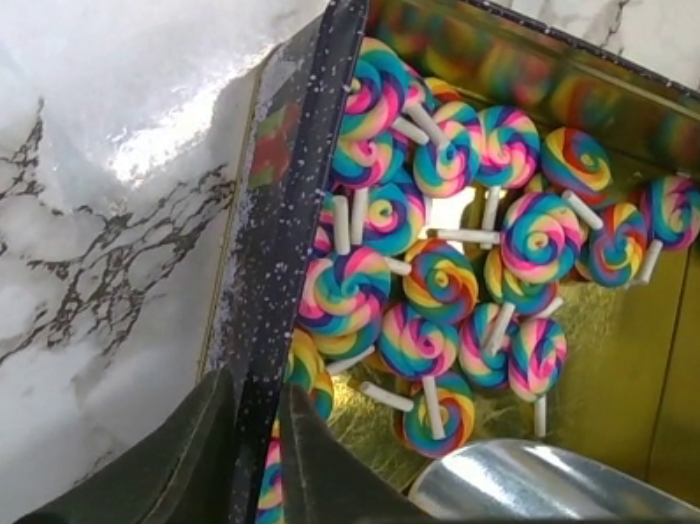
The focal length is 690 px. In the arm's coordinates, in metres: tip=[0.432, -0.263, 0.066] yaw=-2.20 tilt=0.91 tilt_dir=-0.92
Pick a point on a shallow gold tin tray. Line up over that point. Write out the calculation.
Shallow gold tin tray: at (686, 387)
Where the gripper would land: (205, 379)
Offset right in the picture ≈ 0.167 m
Offset up in the picture ≈ -0.008 m
Picture right, in the arm's axes = (cos(yaw), sin(yaw)) = (cos(-2.20), sin(-2.20)) = (-0.589, -0.808)
Picture up, in the arm's axes = (-sin(yaw), cos(yaw)) = (0.808, -0.589)
Move = offset right × picture right + offset up × picture up = 0.167 × (-0.589, -0.808) + (-0.008) × (0.808, -0.589) = (-0.105, -0.130) m
New position = tip + move = (0.432, -0.263) + (-0.105, -0.130) = (0.327, -0.393) m
Distance to move = √((-0.105)² + (-0.130)²) = 0.167 m
Already lined up (within 0.02 m)? 0.167 ≥ 0.02, so no
